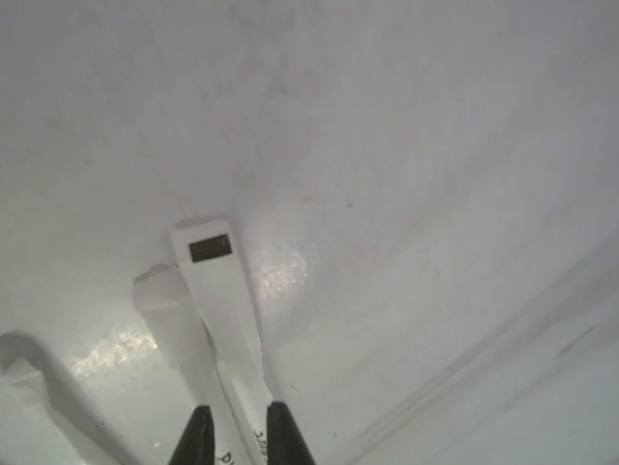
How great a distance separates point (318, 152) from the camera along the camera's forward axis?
8.3 centimetres

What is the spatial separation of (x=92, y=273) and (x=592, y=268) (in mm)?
154

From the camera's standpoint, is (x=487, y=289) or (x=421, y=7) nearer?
(x=421, y=7)

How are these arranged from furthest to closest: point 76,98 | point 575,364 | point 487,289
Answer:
point 575,364 → point 487,289 → point 76,98

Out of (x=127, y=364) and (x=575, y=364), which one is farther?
(x=575, y=364)

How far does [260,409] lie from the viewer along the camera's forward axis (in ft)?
0.352

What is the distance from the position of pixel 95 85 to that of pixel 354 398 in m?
0.121

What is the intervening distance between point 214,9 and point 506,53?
0.066 metres

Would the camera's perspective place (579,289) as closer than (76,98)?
No

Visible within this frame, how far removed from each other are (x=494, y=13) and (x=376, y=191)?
0.137 ft

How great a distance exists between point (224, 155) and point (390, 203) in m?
0.046

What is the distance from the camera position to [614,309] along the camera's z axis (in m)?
0.146

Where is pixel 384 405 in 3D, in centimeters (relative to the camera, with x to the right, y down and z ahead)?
(2.6, 6.0, 13.5)

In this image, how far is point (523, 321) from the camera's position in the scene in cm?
13.4

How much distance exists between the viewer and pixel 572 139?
0.105 metres

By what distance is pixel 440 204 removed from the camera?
10.1cm

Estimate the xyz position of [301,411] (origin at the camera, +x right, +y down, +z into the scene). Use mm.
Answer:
(-4, 59, 123)

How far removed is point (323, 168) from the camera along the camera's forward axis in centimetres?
8.5

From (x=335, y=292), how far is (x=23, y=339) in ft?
0.286

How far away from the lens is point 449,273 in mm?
114

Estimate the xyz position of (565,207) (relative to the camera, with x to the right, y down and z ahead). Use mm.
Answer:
(71, -7, 116)

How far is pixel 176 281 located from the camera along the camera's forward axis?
84 millimetres

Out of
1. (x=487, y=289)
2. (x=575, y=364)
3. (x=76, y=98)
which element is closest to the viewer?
(x=76, y=98)
